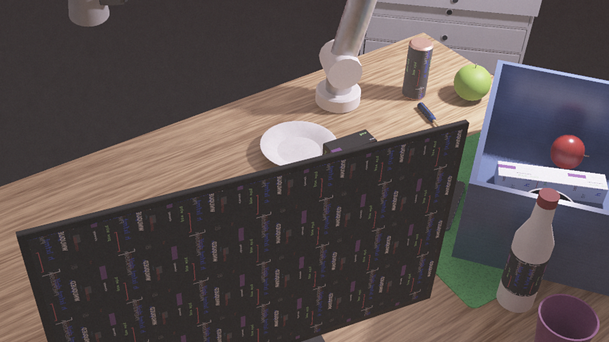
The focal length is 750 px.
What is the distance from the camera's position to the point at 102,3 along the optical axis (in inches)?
53.34

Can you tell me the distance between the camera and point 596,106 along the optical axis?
1472mm

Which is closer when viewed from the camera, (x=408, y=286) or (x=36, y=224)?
(x=408, y=286)

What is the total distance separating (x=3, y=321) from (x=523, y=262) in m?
0.81

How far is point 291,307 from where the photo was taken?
3.300 ft

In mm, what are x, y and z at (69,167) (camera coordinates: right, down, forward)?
(-456, -6, 1449)

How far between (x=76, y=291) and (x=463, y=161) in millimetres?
905

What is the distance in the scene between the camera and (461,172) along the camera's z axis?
4.854ft

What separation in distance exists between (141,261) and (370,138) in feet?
1.76

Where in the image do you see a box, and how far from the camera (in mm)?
(553, 179), 1412 mm

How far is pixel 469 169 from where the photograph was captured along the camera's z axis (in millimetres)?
1489

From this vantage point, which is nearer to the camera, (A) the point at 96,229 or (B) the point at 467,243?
(A) the point at 96,229

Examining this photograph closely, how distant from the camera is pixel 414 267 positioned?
1069mm

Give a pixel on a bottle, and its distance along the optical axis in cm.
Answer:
(529, 255), 112.9 cm

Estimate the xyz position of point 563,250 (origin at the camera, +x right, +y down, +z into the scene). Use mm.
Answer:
(422, 130, 1218)

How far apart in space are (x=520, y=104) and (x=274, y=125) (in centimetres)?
50.3

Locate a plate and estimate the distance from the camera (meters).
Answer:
(294, 142), 1.532 meters

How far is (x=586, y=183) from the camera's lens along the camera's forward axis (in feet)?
4.62

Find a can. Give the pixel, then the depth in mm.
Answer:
[417, 68], 1615 mm

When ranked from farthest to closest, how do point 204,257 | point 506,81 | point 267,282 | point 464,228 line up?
1. point 506,81
2. point 464,228
3. point 267,282
4. point 204,257

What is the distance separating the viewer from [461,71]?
1.65m
